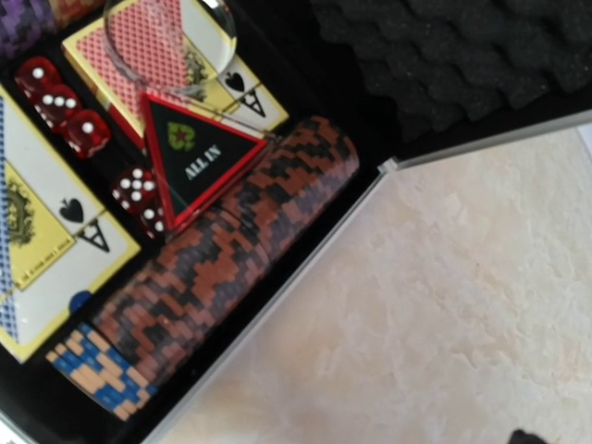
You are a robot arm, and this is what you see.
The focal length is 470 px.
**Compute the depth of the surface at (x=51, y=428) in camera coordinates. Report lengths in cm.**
In camera coordinates, the surface at (x=51, y=428) has a depth of 15.4 centimeters.

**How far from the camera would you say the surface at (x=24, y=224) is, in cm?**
The distance from the camera to the surface at (x=24, y=224) is 16.6 centimeters.

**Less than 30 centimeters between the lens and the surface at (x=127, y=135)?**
yes

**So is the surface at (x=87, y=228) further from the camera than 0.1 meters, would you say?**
yes

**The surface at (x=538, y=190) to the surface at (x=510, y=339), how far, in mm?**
The vector from the surface at (x=538, y=190) to the surface at (x=510, y=339) has a length of 130 millimeters.

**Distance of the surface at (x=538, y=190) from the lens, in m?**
The estimated depth of the surface at (x=538, y=190) from the camera is 0.366 meters.

